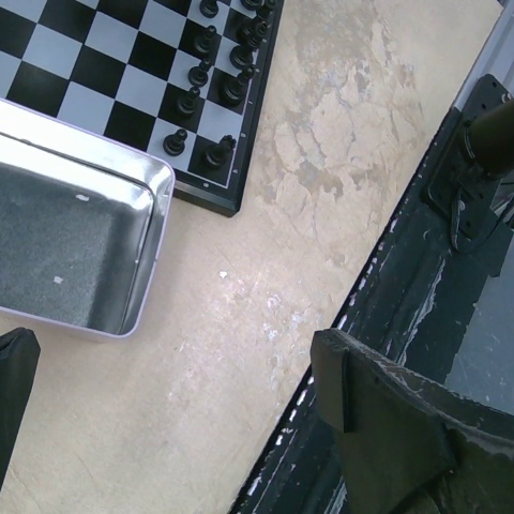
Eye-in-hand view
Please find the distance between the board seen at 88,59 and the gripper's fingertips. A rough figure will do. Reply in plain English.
The board is 0.25 m away.
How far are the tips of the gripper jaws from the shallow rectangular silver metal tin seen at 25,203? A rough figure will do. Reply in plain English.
Estimated at 0.19 m.
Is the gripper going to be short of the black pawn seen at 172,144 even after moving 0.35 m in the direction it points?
no
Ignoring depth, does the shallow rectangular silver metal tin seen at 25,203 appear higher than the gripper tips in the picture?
Yes.
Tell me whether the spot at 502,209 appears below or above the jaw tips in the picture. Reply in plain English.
The spot at 502,209 appears above the jaw tips in the picture.
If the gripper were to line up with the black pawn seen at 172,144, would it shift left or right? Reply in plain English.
I'm going with left.
